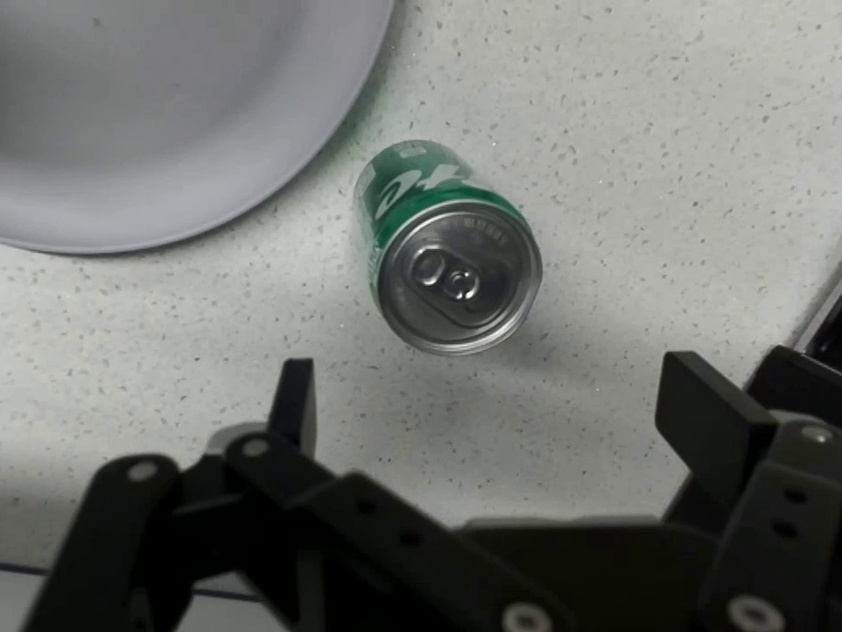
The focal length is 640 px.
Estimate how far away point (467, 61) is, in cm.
27.4
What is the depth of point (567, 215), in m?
0.308
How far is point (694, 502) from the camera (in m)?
0.376
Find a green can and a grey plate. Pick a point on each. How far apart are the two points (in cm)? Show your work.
Green can: at (449, 235), depth ≈ 19.6 cm
Grey plate: at (78, 125), depth ≈ 26.8 cm
Offset across the image ≈ 15.5 cm
Depth offset = 26.8 − 19.6 = 7.2 cm
Total distance = √(offset across the image² + depth offset²) = √(15.5² + 7.2²) = 17.1 cm
